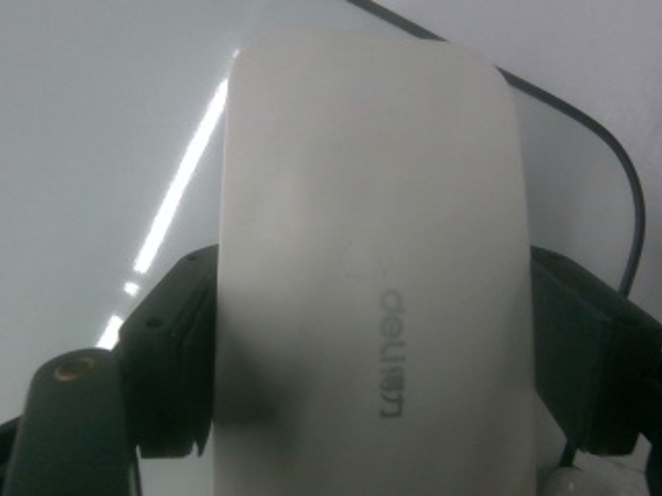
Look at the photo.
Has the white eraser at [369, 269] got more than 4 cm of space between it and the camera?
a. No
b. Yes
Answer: b
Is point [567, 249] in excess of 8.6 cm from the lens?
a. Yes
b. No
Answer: a
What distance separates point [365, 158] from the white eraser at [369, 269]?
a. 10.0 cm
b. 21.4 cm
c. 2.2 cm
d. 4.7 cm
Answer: c
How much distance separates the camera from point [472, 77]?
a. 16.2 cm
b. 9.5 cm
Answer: b
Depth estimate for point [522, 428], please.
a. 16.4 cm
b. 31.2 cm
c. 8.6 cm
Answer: c
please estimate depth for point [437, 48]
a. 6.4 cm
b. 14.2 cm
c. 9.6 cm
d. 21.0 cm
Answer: c
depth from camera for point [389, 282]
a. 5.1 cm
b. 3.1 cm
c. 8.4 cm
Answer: c
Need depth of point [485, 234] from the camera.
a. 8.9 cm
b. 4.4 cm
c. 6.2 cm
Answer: a
